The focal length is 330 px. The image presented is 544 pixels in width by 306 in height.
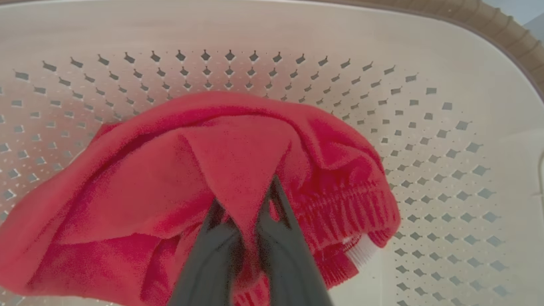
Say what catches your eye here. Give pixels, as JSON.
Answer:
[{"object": "red cloth", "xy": [154, 177]}]

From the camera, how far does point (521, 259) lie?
15.4 cm

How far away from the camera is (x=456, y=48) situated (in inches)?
6.08

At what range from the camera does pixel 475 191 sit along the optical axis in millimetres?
175

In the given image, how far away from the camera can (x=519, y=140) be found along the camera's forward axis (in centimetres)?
15.4

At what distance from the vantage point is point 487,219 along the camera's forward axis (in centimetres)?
17.0

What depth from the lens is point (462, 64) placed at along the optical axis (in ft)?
0.52

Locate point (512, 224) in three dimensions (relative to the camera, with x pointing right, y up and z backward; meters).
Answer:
(0.117, -0.035, -0.159)

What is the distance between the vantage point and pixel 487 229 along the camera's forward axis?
0.17 meters

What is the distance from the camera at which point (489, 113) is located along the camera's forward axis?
0.533ft
